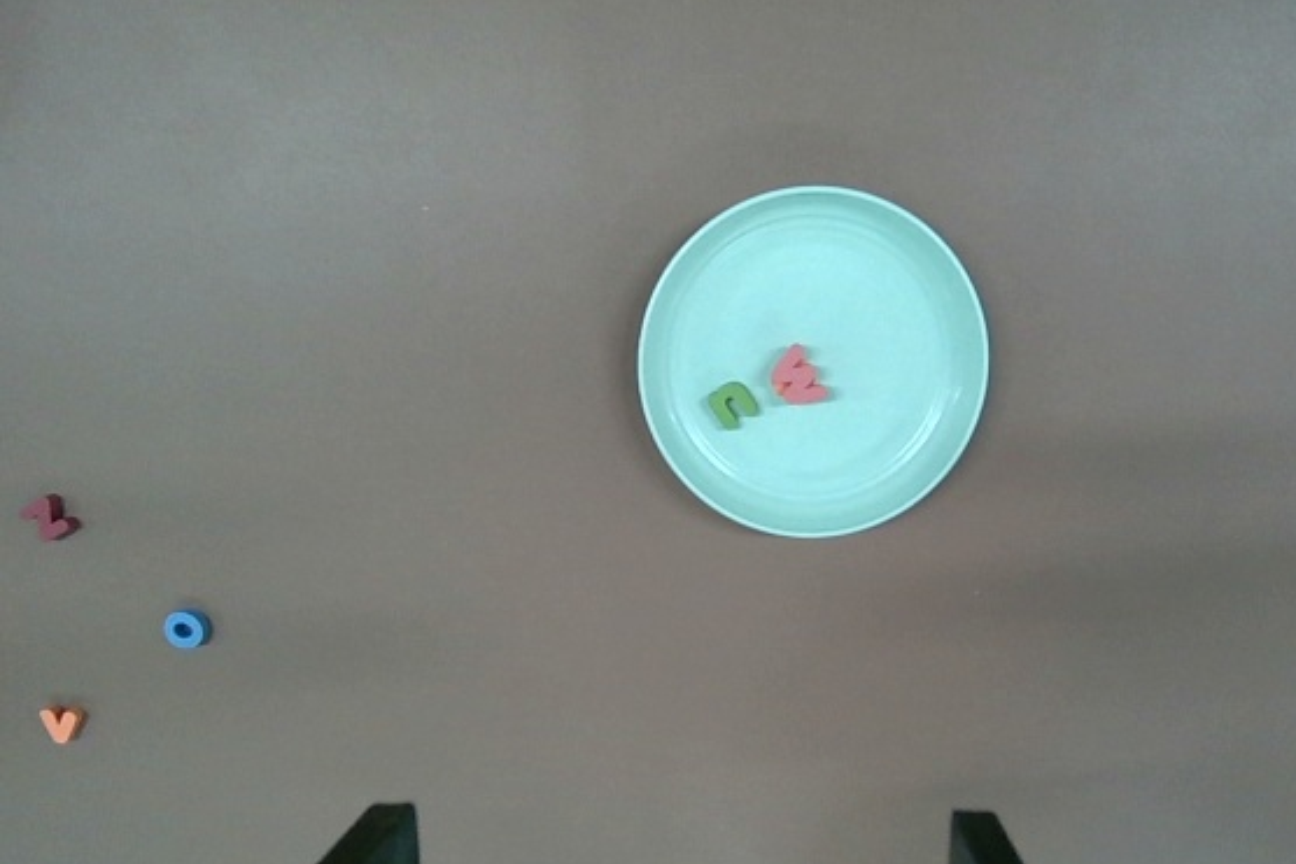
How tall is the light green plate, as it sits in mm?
21 millimetres
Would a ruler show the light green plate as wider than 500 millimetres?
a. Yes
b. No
b
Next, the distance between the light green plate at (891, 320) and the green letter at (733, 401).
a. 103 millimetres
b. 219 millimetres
a
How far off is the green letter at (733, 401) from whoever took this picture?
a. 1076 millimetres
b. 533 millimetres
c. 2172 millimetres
b
